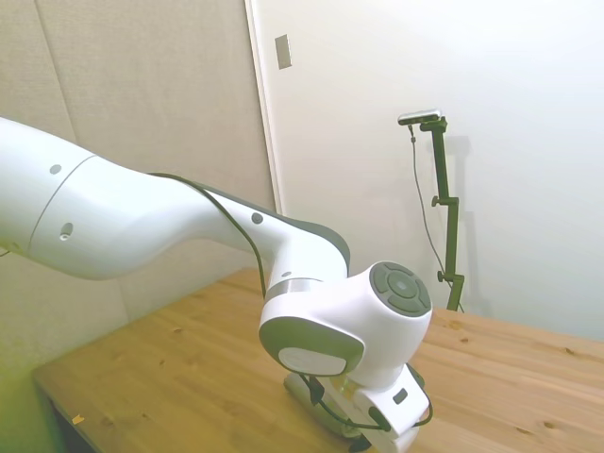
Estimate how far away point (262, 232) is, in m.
0.439
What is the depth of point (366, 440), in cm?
50.7
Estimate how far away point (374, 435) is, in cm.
47.4
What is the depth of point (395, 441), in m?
0.429
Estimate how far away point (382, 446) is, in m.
0.468
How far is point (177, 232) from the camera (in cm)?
37.2
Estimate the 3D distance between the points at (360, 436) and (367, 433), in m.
0.040
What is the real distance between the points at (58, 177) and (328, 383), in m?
0.415
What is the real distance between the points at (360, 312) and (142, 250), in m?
0.211
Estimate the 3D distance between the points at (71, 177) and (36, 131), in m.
0.063
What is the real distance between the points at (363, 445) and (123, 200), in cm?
45.6
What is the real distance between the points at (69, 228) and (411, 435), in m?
0.424
